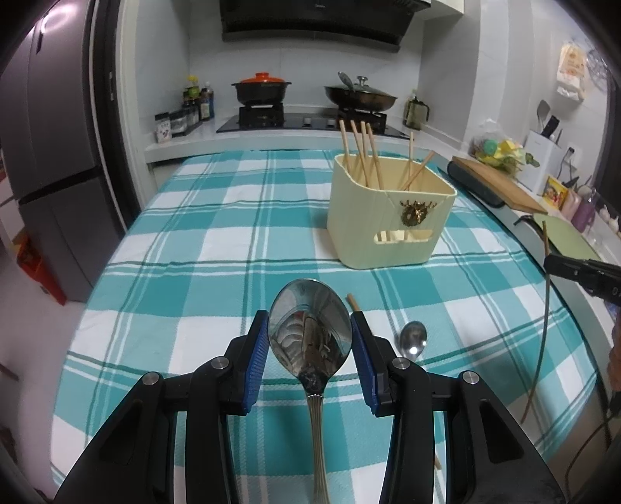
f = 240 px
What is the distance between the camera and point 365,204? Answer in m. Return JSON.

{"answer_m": 0.265}

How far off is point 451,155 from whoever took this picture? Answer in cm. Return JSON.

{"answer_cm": 71.7}

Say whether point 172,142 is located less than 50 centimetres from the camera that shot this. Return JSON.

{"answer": false}

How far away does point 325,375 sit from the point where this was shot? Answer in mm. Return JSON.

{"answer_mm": 94}

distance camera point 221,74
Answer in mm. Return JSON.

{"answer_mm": 901}

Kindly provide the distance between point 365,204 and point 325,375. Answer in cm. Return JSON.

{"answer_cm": 21.2}

